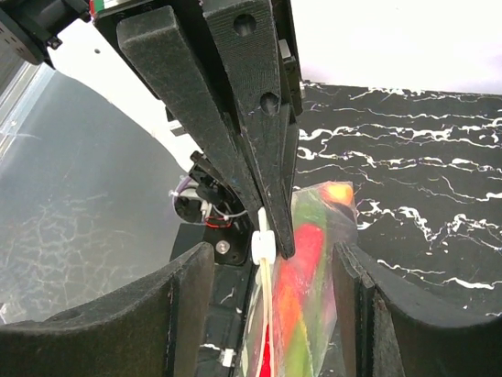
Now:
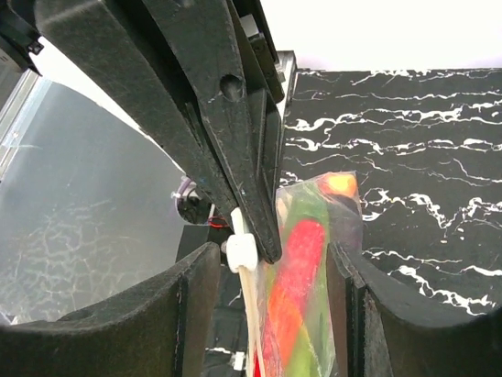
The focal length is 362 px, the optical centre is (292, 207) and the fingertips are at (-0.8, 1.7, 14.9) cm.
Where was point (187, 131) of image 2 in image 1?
[226, 137]
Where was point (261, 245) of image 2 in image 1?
[280, 242]
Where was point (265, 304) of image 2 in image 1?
[274, 298]
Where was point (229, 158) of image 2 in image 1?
[260, 163]
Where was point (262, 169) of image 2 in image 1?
[281, 174]
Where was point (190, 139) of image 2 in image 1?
[227, 145]
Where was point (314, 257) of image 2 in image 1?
[313, 259]
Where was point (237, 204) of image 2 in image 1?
[263, 203]
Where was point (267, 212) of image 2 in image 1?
[286, 213]
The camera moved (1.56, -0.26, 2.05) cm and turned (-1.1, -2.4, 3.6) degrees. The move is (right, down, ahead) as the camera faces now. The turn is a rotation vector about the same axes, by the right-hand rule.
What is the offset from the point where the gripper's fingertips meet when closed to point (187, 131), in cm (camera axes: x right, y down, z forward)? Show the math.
Match in image 1: (226, 137)
Lens distortion: small
Without the rotation = (226, 137) rotated by (1.1, 2.4, -3.6) degrees = (237, 134)
Parallax in x = 237 - 187 = 50 px
Pixels from centre = 237 - 292 = -55 px
Depth = (focal length × move right - pixels from centre × move ahead) / parallax = (362 × 1.56 - (-55) × 2.05) / 50 = (564.72 - (-112.75)) / 50 = 677.47 / 50 = 13.5 cm
Right of the camera = (x - centre x) × depth / focal length = (187 - 292) × 13.5 / 362 = -3.9 cm
Down from the camera = (y - centre y) × depth / focal length = (131 - 207) × 13.5 / 362 = -2.8 cm
From the fingertips = (right, down, depth) - fingertips = (-3.9, -2.8, 13.5) - (-0.8, 1.7, 14.9) = (-3.1, -4.5, -1.4) cm
Between the fingers? no
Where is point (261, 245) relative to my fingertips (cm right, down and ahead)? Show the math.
Match in image 1: (280, 242)
Lens distortion: small
Without the rotation = (280, 242) rotated by (1.1, 2.4, -3.6) degrees = (297, 235)
Parallax in x = 297 - 261 = 36 px
Pixels from centre = 297 - 292 = 5 px
Depth = (focal length × move right - pixels from centre × move ahead) / parallax = (362 × 1.56 - 5 × 2.05) / 36 = (564.72 - 10.25) / 36 = 554.47 / 36 = 15.4 cm
Right of the camera = (x - centre x) × depth / focal length = (261 - 292) × 15.4 / 362 = -1.3 cm
Down from the camera = (y - centre y) × depth / focal length = (245 - 207) × 15.4 / 362 = 1.6 cm
From the fingertips = (right, down, depth) - fingertips = (-1.3, 1.6, 15.4) - (-0.8, 1.7, 14.9) = (-0.5, -0.1, 0.5) cm
Between the fingers? yes
